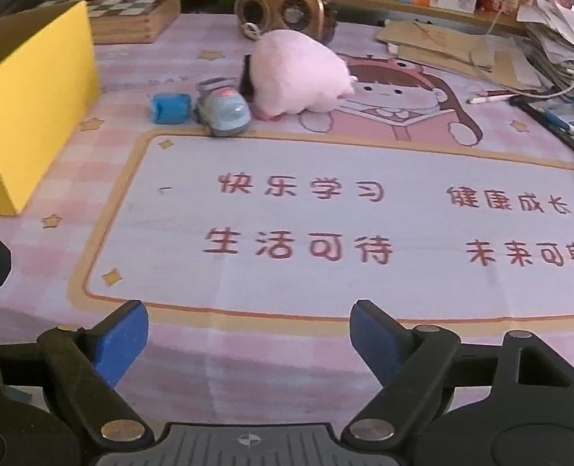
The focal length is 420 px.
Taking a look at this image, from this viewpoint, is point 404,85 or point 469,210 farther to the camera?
point 404,85

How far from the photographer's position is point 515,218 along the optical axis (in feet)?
1.109

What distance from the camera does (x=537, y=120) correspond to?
0.461 m

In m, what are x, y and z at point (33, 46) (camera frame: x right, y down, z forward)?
(-0.214, -0.159, 0.290)

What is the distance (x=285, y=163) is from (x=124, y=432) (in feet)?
1.073

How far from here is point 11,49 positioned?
39.0cm

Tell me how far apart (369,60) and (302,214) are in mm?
317

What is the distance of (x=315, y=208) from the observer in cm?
33.3

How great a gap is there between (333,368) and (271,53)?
0.276 meters

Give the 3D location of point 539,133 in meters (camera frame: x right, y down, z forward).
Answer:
(0.313, -0.115, 0.444)

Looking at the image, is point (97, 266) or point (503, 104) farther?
point (503, 104)

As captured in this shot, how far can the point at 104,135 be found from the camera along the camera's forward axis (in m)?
0.389

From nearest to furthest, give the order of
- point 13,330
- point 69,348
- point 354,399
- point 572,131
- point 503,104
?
point 69,348 < point 354,399 < point 13,330 < point 572,131 < point 503,104

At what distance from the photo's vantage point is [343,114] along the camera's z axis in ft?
1.418

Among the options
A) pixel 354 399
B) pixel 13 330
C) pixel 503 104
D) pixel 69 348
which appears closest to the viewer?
pixel 69 348

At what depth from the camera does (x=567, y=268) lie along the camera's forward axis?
301 mm

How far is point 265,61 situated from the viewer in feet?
1.212

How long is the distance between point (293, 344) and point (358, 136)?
23.1 centimetres

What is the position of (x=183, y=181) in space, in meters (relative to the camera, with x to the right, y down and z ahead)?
(-0.086, -0.043, 0.345)

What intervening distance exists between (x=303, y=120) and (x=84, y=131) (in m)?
0.225

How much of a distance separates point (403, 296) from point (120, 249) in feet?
0.665

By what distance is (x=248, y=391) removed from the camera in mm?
236

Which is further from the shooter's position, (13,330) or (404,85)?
(404,85)
